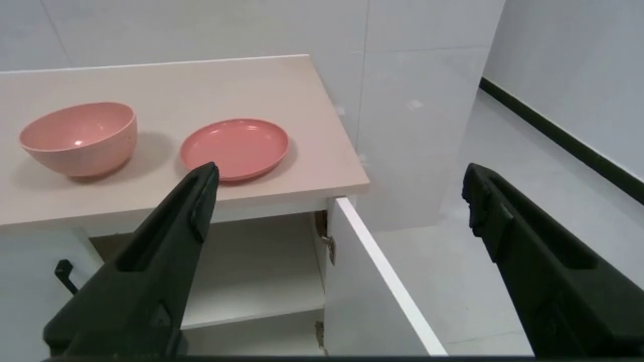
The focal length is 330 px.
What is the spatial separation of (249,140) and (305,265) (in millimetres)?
362

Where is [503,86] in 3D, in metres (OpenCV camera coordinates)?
(1.199, -0.638, 2.077)

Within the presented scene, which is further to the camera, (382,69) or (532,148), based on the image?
(532,148)

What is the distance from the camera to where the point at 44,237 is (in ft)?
1.483

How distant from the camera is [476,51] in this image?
39.38 inches

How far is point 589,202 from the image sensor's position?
58.07 inches

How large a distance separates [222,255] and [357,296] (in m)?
0.440

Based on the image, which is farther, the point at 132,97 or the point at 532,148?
the point at 532,148

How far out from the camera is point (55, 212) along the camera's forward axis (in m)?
0.430

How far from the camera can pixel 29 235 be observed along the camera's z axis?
1.461 ft

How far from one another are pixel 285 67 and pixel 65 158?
535 millimetres

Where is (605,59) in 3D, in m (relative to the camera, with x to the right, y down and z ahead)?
(1.318, -0.580, 1.462)

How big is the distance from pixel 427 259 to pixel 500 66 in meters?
1.541

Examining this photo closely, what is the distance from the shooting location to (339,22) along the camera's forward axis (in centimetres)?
88.6

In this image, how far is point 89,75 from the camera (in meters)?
0.805

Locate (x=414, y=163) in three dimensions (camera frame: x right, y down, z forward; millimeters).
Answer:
(375, -85, 1275)

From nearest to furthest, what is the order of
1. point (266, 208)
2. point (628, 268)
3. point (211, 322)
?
point (266, 208)
point (211, 322)
point (628, 268)

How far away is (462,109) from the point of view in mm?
1139

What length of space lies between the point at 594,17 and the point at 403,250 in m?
1.421

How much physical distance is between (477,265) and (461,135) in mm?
498

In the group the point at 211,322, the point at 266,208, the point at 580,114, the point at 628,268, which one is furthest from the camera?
the point at 580,114

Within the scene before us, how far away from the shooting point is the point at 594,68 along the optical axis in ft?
4.978
